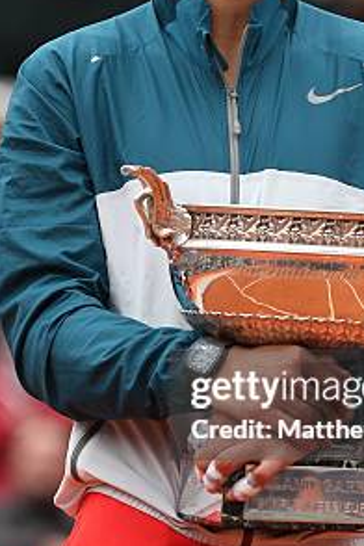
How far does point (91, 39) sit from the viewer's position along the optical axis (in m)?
4.16

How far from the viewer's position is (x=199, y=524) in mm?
3937

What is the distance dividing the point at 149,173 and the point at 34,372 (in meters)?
0.42

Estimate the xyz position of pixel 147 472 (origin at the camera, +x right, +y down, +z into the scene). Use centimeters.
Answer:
(-5, 30, 403)

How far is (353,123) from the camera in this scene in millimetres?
4119

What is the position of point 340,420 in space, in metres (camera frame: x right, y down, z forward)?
(0.22, 0.21, 3.74)

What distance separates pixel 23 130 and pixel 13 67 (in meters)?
10.4

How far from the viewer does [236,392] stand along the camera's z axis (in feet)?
12.1

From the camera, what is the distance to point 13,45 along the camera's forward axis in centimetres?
1443

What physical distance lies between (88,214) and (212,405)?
481 millimetres

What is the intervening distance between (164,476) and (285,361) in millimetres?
403

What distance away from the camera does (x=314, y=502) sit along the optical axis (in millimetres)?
3797

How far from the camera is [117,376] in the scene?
3.84m

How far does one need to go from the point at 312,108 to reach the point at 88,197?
14.6 inches

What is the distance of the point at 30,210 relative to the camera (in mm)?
4062

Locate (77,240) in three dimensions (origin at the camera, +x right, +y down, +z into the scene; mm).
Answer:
(-158, -49, 4049)

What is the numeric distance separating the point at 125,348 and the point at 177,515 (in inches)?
11.6

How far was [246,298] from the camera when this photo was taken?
12.2ft
